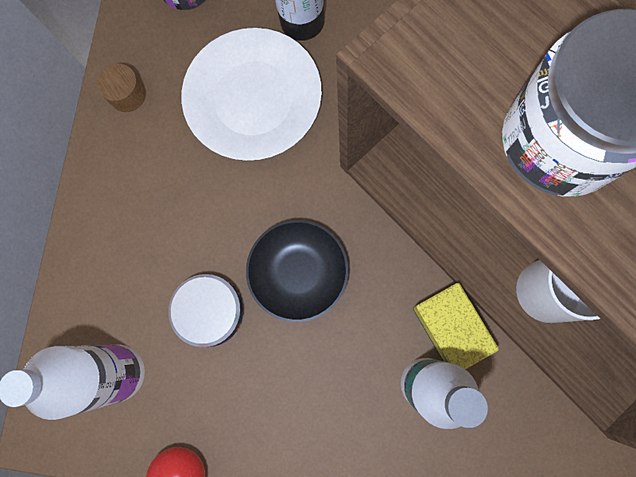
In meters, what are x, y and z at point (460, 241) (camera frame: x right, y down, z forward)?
(0.172, 0.003, 0.675)

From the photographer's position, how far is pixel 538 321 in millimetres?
654

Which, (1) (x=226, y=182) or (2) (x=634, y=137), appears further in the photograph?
(1) (x=226, y=182)

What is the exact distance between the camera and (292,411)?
663 millimetres

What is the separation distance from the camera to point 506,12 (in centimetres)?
43.1

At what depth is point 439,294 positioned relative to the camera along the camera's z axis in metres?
0.638

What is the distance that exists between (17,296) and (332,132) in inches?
33.78

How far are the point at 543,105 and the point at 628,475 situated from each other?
508mm

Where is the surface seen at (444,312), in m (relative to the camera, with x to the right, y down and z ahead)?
(0.142, 0.083, 0.634)

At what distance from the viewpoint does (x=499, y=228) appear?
67.5cm

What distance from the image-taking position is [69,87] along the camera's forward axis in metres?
1.291

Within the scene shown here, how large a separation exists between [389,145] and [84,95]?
409 mm

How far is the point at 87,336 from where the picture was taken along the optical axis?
2.266 ft

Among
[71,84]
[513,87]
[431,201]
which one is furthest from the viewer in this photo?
[71,84]

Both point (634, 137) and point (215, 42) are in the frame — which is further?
point (215, 42)

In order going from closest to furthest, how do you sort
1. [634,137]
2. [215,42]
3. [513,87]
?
[634,137]
[513,87]
[215,42]

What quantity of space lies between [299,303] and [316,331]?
0.128 ft

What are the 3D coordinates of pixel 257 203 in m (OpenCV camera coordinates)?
(-0.077, -0.045, 0.710)

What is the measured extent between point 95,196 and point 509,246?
20.50 inches

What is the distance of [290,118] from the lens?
719 millimetres

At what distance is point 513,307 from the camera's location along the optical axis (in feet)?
2.159

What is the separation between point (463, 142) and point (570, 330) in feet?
1.143

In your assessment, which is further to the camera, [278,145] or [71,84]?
[71,84]
